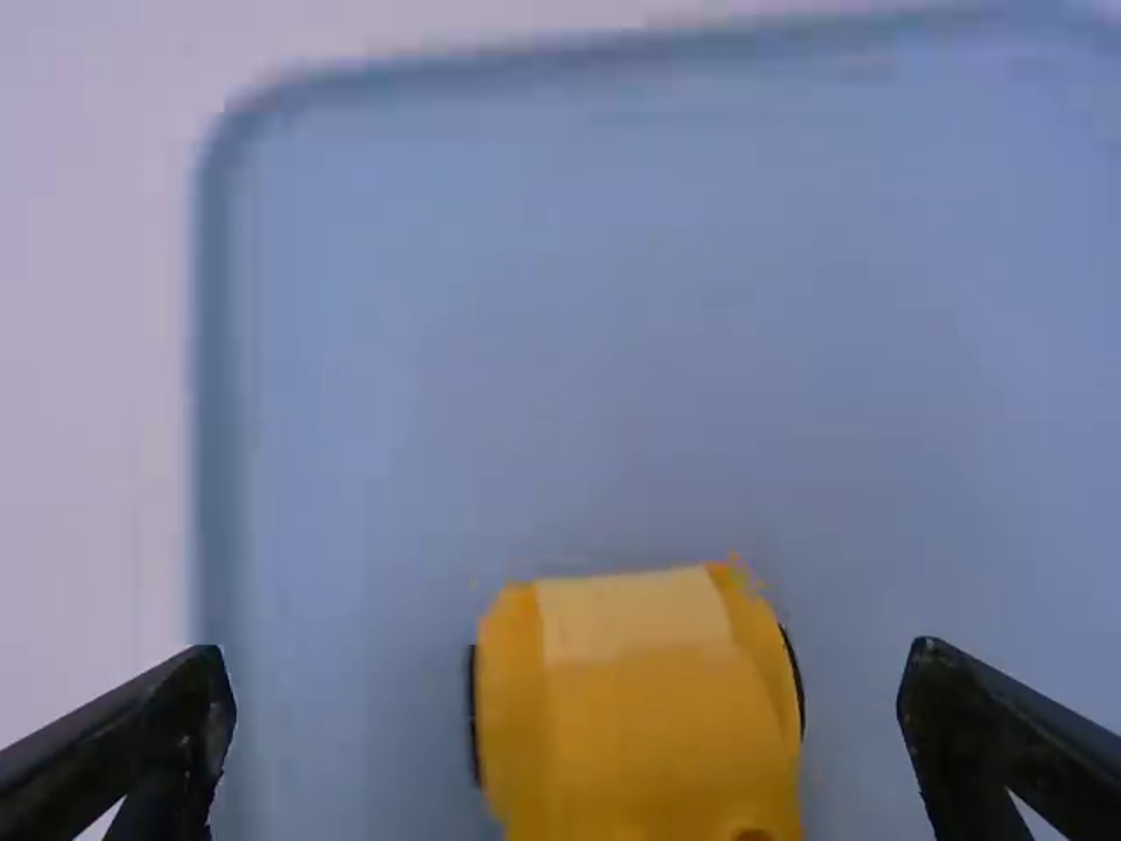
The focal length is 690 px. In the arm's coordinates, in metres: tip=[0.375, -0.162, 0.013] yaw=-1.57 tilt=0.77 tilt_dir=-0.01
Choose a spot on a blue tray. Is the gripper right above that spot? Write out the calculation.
Blue tray: at (526, 333)
Where the gripper would land: (567, 679)
Offset right in the picture: about -0.009 m
Offset up in the picture: about 0.076 m
Picture right, in the arm's axes = (cos(yaw), sin(yaw)) = (cos(-1.57), sin(-1.57)) = (0.001, -1.000)
Picture up, in the arm's axes = (-sin(yaw), cos(yaw)) = (1.000, 0.001)
Move = offset right * picture right + offset up * picture up = -0.009 * (0.001, -1.000) + 0.076 * (1.000, 0.001) = (0.076, 0.009) m
Goal = tip + move = (0.375, -0.162) + (0.076, 0.009) = (0.451, -0.153) m
Length of the move = sqrt(0.076^2 + 0.009^2) = 0.077 m
Lined up (within 0.02 m)? 0.077 >= 0.02, so no
